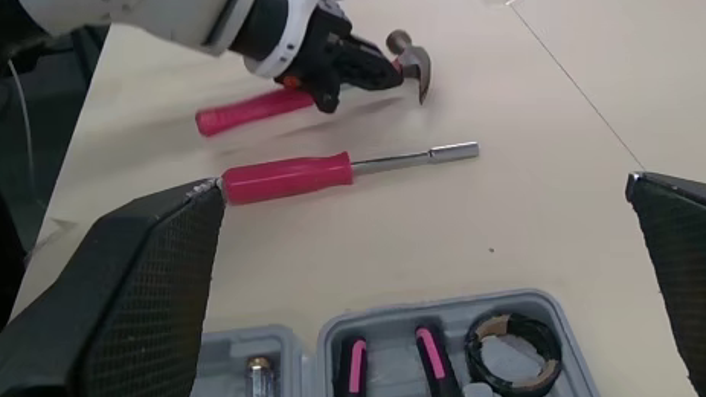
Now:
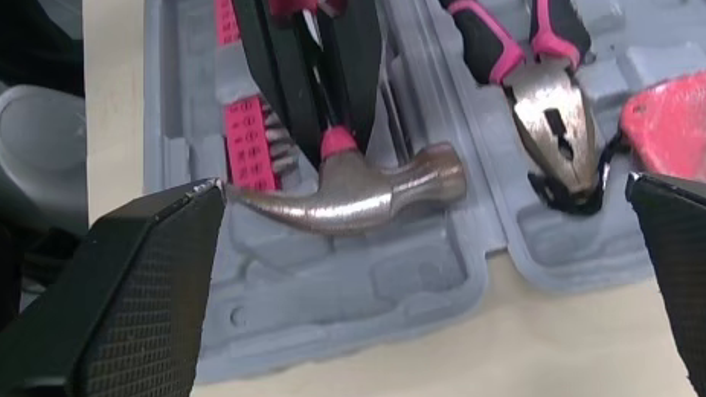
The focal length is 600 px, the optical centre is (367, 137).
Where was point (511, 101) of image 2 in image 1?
out of view
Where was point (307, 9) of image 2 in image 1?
out of view
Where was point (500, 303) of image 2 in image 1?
out of view
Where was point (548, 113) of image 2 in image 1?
out of view
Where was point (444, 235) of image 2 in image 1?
out of view
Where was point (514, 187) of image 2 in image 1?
out of view
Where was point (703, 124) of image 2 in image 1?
out of view
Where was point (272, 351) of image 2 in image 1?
out of view
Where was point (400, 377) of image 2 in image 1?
out of view
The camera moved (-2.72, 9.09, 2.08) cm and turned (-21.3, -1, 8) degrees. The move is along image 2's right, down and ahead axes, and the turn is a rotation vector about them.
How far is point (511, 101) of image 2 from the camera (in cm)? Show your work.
In image 1: out of view, so can't triangulate
Depth by eye ≈ 22.8 cm
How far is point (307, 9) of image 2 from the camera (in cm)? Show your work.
In image 1: out of view, so can't triangulate
Depth by eye ≈ 17.8 cm
